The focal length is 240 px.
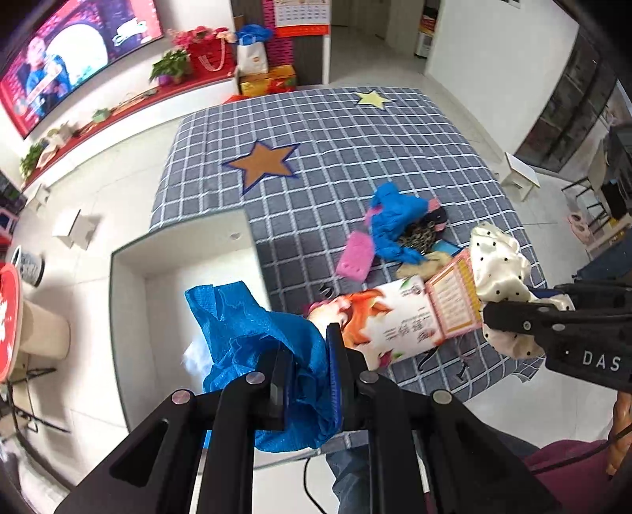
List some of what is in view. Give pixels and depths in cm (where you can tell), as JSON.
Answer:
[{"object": "scrunchie", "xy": [498, 261], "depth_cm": 13.8}, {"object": "blue crinkled cloth", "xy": [253, 328]}, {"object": "open white box", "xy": [130, 277], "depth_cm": 27.3}, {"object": "illustrated pink carton", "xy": [415, 316], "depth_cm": 24.5}]

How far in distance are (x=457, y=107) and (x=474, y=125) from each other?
0.259m

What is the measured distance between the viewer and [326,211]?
1.220ft

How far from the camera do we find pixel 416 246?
337 mm

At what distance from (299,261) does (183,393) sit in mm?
280

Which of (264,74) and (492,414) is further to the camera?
(264,74)

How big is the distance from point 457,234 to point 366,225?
6.47 inches

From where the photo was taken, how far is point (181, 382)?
0.266 meters

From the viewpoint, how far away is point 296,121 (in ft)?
1.532

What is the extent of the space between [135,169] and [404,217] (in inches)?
62.81

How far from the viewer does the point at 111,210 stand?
106.2 cm

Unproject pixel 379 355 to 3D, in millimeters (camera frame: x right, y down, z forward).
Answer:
(69, 87, 230)

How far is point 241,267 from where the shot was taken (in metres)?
0.333

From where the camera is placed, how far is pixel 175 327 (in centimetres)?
29.6

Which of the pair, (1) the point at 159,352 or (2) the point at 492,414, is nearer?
(1) the point at 159,352

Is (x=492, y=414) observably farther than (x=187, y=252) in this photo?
Yes

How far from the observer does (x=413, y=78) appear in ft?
5.186

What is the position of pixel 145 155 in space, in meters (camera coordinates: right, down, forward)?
(-1.073, -0.738, 1.176)
